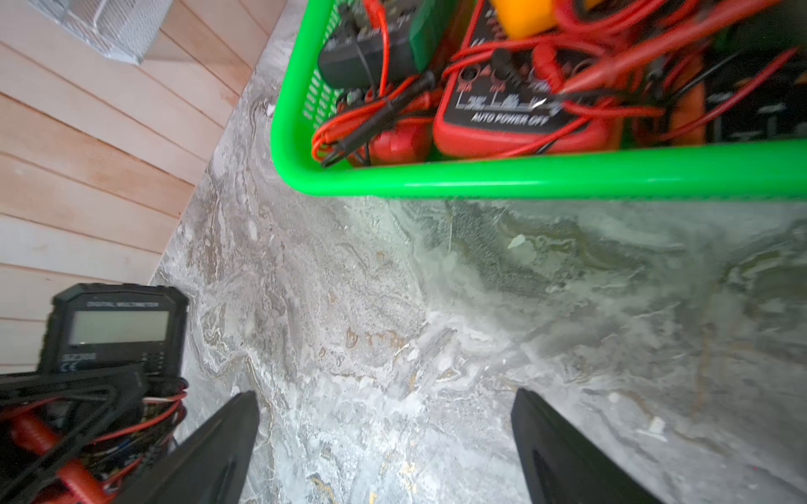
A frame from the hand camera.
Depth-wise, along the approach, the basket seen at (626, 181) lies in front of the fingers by 4.5 cm.
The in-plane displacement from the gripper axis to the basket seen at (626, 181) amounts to 9.1 cm to the right and 6.1 cm up.
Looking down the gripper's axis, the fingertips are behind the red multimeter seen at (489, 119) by 9.8 cm.
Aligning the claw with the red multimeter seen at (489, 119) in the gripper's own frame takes 5.2 cm to the right and 7.8 cm up.
